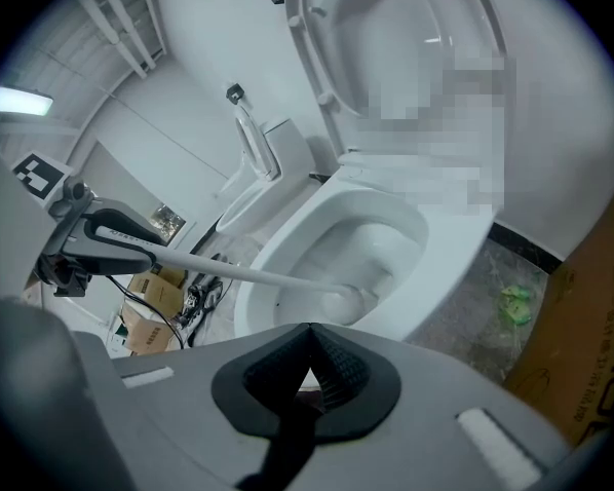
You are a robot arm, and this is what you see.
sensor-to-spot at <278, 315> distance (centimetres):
36
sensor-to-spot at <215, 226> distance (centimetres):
237
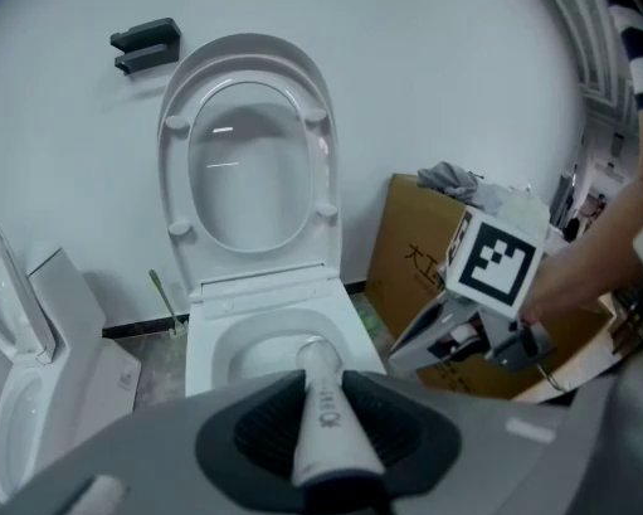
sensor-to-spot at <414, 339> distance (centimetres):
19
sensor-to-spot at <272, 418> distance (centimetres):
7
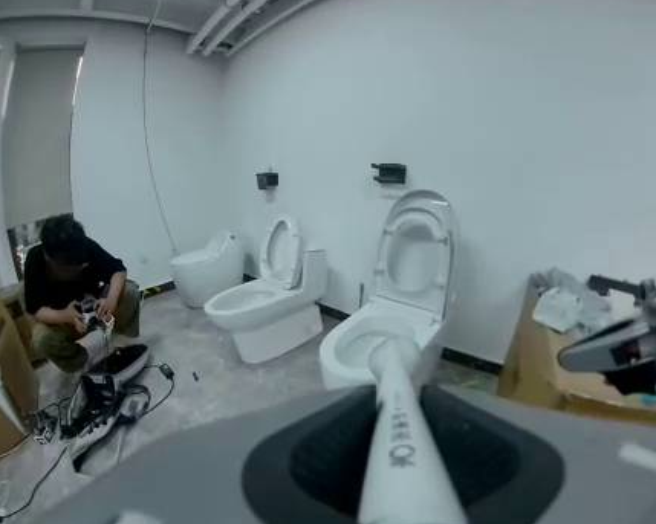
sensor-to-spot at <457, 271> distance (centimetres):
107
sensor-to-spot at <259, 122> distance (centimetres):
201
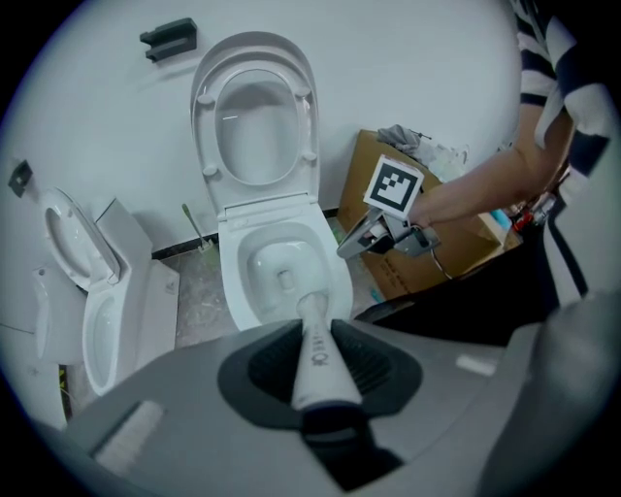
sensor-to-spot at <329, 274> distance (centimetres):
42
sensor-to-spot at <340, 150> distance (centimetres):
72
